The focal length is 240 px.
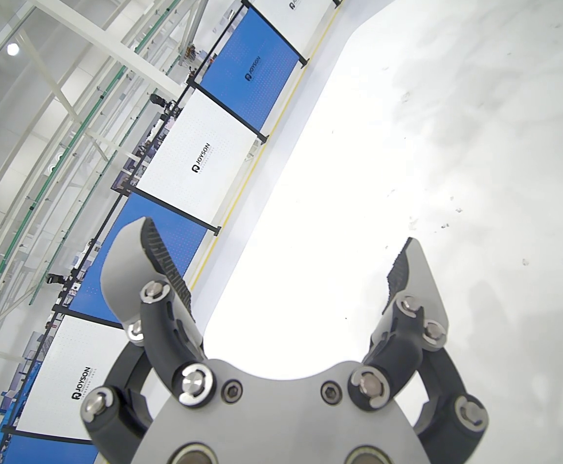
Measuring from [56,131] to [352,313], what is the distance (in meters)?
6.506

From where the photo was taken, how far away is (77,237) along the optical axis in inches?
171.52

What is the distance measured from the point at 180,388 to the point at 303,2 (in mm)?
4744

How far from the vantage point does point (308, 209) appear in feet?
1.476

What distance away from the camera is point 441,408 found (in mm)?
70

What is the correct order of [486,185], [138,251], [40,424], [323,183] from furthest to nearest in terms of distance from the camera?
[40,424] > [323,183] > [486,185] > [138,251]

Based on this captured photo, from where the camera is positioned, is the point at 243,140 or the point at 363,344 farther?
the point at 243,140

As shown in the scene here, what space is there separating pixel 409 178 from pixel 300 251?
0.203 m

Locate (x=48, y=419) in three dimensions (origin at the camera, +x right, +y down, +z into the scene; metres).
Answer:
(-2.469, 1.993, 2.193)

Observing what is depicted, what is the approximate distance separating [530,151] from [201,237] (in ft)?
9.893

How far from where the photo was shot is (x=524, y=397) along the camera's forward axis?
144 mm

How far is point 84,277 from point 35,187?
367.0 cm

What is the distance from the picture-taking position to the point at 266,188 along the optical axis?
96.33 inches

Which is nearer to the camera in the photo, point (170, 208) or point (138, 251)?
point (138, 251)

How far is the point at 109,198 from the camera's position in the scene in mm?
4550

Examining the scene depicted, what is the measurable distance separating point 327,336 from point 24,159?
6602 millimetres

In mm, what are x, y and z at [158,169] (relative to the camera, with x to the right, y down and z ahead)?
(-1408, -709, 2627)

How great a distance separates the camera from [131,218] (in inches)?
99.71

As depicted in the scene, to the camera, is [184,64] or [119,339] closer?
[119,339]

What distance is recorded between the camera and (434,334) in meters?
0.083

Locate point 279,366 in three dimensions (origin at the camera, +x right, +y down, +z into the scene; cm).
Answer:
(-0.3, 19.0, 32.9)

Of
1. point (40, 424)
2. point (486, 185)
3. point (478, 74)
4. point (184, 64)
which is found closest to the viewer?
point (486, 185)

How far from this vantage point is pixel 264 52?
312.2cm
